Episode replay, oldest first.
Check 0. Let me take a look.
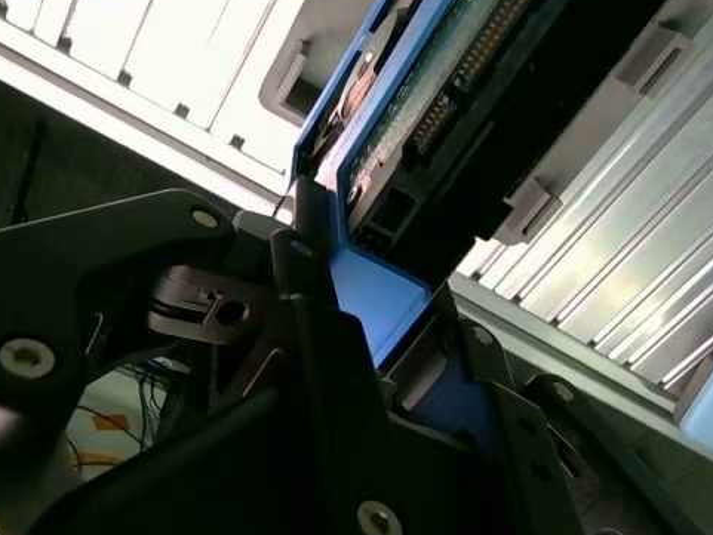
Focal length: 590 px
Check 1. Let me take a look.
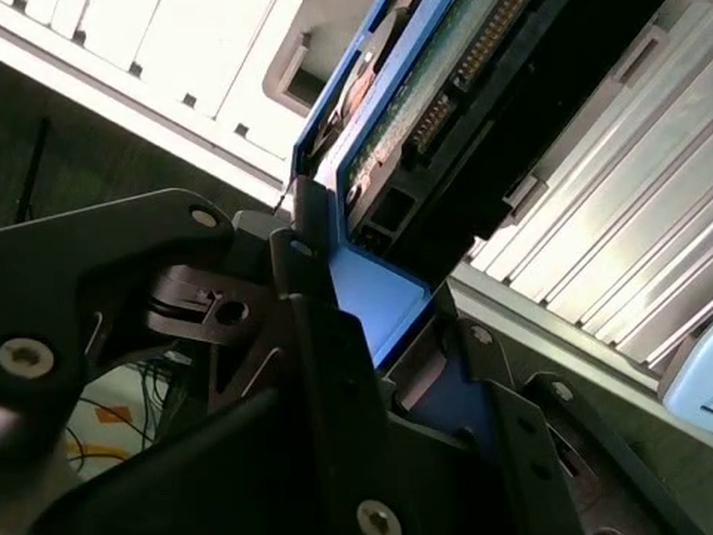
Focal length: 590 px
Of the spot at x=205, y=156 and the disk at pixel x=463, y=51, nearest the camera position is the disk at pixel x=463, y=51.
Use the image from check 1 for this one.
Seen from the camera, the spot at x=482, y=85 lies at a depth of 11.8 centimeters.
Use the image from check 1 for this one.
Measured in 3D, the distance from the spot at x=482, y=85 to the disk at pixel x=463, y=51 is 0.8 centimeters.
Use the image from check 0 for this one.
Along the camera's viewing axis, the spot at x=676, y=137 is 39.9 centimeters out.
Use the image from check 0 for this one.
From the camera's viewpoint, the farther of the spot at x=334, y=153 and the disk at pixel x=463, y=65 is the spot at x=334, y=153.
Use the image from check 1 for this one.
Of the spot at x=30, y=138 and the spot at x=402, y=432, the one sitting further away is the spot at x=30, y=138.
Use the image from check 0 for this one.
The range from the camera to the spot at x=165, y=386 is 130.0 centimeters.
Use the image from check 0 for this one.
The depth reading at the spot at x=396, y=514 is 6.8 centimeters.
